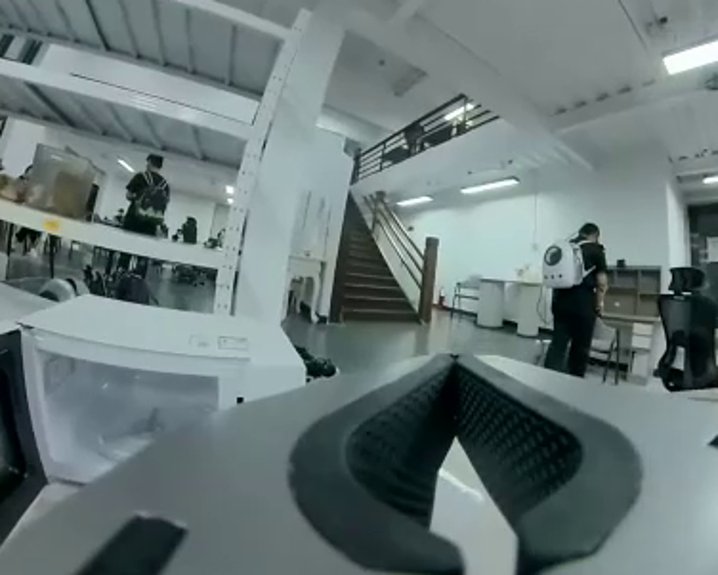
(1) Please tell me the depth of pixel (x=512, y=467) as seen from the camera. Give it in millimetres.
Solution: Its depth is about 75 millimetres.
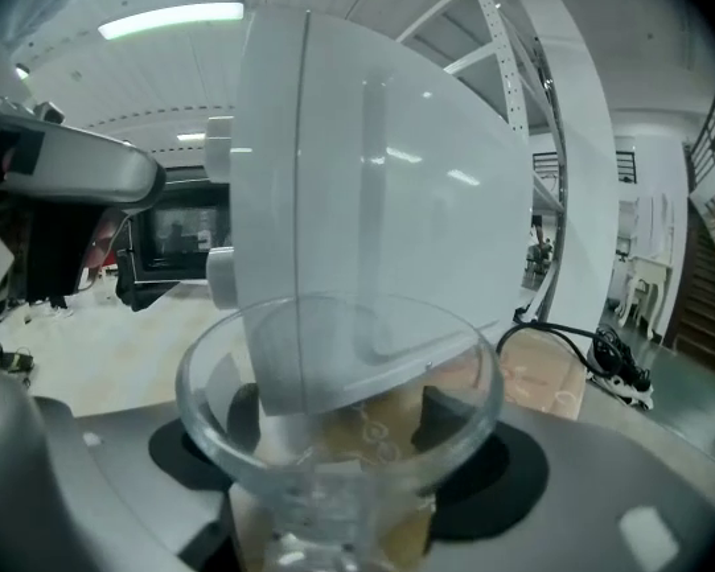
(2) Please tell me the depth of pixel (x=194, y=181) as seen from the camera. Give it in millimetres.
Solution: Its depth is about 341 millimetres.
